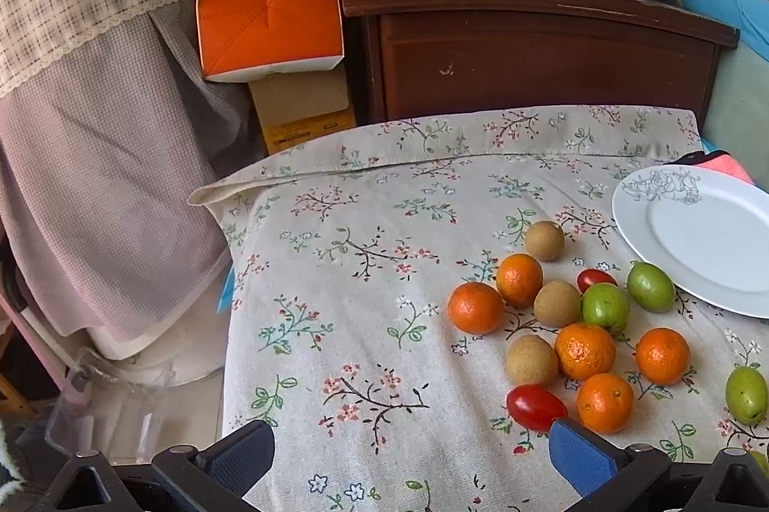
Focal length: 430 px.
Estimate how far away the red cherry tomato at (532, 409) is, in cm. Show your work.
Physical span ≈ 2.1 cm
Edge pixels: (519, 423), (550, 392)
Span in pixels = √((550 - 519)² + (423 - 392)²) = 44 px
Distance = focal length × physical span / span in pixels = 430 × 2.1 / 44 = 20.5 cm
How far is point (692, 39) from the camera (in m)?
0.37
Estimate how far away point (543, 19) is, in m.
0.35
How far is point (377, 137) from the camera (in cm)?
39.2
